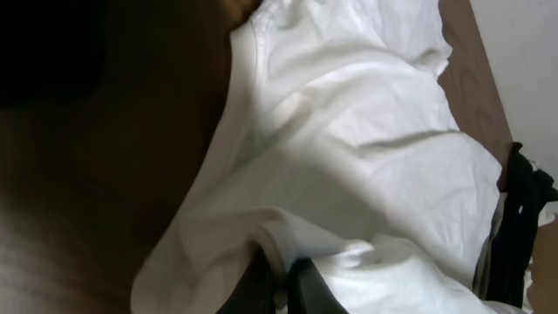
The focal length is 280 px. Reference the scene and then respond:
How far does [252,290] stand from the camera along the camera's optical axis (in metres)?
0.062

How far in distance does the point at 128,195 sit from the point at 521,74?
65.5 cm

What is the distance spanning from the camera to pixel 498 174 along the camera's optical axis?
0.579m

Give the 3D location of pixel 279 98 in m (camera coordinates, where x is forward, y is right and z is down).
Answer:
(0.212, -0.001, -0.044)

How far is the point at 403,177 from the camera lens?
0.341 m

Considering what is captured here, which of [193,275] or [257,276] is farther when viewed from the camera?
[193,275]

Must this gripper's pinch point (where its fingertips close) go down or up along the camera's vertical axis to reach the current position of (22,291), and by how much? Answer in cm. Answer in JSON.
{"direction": "down", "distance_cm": 2.8}

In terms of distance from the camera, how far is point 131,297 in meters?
0.152

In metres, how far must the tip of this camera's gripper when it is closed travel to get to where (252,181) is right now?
0.105

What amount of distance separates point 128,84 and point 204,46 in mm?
52

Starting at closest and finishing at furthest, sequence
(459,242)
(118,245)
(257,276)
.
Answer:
(257,276)
(118,245)
(459,242)

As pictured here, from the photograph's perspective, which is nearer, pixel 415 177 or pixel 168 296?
pixel 168 296

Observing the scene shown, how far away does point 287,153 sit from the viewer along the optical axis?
0.715 ft

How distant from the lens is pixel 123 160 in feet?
0.498

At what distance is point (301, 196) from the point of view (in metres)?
0.229

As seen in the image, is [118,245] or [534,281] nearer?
[118,245]

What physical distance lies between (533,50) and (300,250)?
0.591m

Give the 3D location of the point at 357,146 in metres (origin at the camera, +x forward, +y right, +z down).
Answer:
(0.277, 0.074, -0.010)

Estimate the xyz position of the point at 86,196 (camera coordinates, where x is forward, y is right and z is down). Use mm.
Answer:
(142, -98, 20)

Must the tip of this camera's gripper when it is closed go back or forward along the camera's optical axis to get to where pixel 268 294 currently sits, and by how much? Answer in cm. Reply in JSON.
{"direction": "back", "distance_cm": 2.8}

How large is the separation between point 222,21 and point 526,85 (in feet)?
1.982

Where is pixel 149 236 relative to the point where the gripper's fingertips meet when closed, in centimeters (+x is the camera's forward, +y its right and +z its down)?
(6.8, -7.5, 1.2)

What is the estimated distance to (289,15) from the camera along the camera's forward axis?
214 millimetres

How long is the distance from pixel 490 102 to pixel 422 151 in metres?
0.311

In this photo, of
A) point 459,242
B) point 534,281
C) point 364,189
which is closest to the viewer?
point 364,189

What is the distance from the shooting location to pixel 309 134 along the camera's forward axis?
23.1cm

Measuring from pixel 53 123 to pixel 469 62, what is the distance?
0.549 meters
